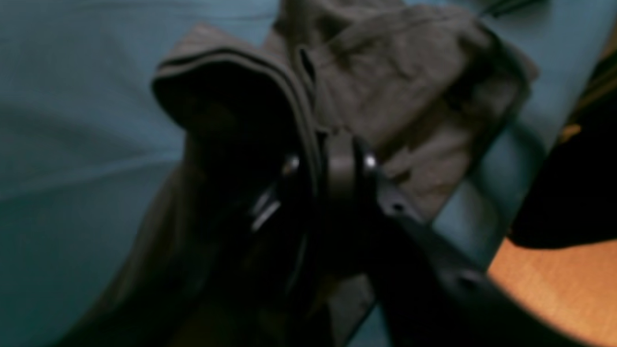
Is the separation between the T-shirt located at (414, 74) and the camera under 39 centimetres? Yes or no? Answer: yes
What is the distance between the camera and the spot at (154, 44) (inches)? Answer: 10.3
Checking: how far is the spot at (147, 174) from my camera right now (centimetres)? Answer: 22.9
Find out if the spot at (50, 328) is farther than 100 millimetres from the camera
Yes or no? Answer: yes
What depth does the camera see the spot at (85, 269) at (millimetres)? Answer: 206
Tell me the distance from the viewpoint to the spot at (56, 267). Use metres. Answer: 0.206
